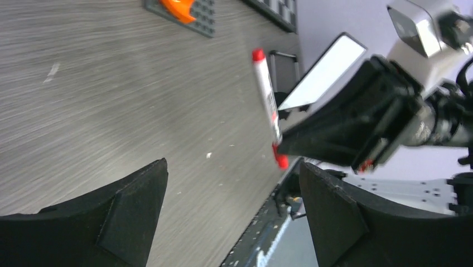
Input: If this camera image were flipped horizontally twice, which side of the red cap @ column 281, row 158 would the grey studded baseplate @ column 202, row 11 be on: left or right?
Output: left
Input: Someone meant to say 'the right one' of the grey studded baseplate @ column 202, row 11 and the red cap @ column 281, row 158, as the camera sees them, but said 'the left one' by mistake. Which did they intend, the red cap @ column 281, row 158 or the grey studded baseplate @ column 202, row 11?
Output: the red cap
Input: If the grey studded baseplate @ column 202, row 11 gets picked up only if it is not farther from the camera than the red cap @ column 281, row 158, does the grey studded baseplate @ column 202, row 11 get picked up?
Output: no
